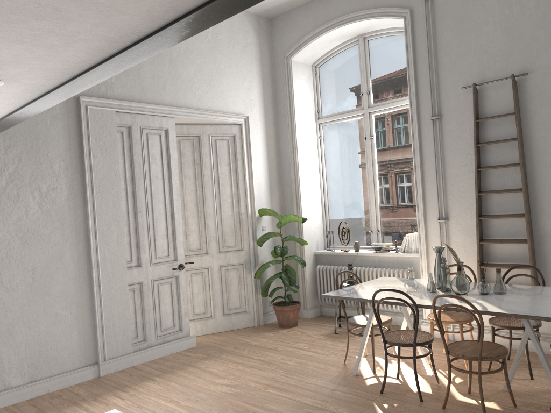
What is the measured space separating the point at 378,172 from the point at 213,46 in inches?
109

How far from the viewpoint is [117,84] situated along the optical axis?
5.28 m

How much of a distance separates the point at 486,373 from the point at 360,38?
4.73m

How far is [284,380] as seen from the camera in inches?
177

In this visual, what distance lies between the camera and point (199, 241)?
6369 mm

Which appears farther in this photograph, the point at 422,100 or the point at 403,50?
the point at 403,50

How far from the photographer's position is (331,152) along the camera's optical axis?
708 centimetres

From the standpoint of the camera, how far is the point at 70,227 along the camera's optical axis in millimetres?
4848

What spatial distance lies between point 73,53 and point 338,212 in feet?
16.9

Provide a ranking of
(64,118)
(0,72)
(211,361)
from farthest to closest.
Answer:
(211,361) → (64,118) → (0,72)

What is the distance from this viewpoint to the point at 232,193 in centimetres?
655

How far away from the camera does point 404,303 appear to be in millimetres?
3916

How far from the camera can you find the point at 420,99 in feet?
18.1

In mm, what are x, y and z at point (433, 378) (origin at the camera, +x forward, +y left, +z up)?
(4297, -1427, -1511)

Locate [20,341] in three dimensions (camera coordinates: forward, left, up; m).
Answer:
(4.47, 2.39, -1.22)

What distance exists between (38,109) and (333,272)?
14.5 feet

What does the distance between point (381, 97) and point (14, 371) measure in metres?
5.29

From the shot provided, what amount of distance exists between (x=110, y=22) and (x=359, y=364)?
11.9ft

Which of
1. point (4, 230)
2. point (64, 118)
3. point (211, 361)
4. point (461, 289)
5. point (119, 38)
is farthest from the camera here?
point (211, 361)

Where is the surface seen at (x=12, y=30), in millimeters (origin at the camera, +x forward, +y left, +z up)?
(2018, 1112, 760)

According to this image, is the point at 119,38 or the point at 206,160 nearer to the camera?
the point at 119,38

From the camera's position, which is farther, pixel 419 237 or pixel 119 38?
pixel 419 237

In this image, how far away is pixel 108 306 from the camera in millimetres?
5100
